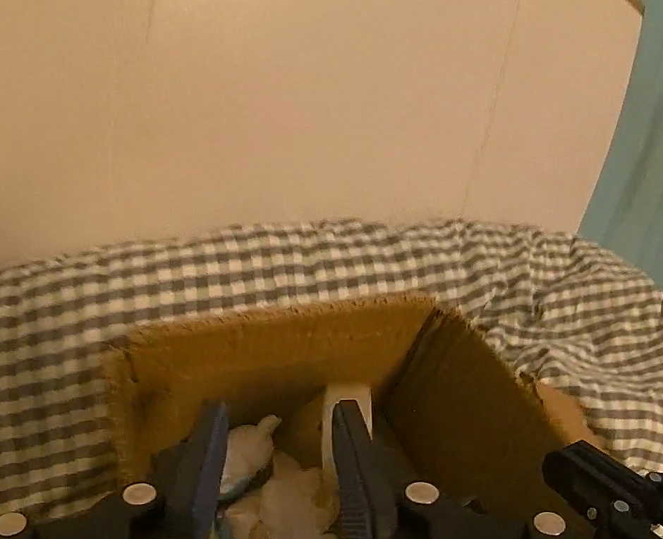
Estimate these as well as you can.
**How far away from the viewer does the spot at column 323, row 463 sit?**
29.6 cm

**From the camera, how far is the spot at column 175, row 286?**
31.5 cm

**How far from the camera would you say the spot at column 589, row 116 is?**
56.5 cm

**Give the depth of the spot at column 160, row 292 relative to the camera.**
30.8 cm

**Is the separation between the spot at column 82, row 347 and the camera under 20 cm? Reply YES or NO.**
NO

